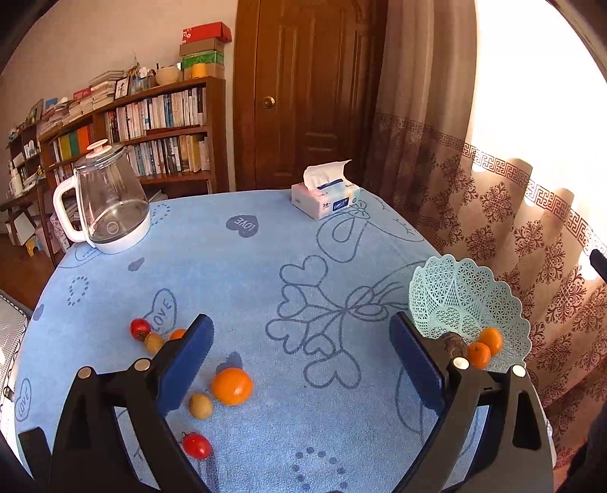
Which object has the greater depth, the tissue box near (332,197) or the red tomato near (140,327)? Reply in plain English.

The tissue box is the more distant one.

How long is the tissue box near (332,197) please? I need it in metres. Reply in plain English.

It's about 0.151 m long.

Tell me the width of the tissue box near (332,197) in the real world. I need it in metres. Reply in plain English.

Somewhere near 0.065 m.

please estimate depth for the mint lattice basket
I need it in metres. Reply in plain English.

0.310 m from the camera.

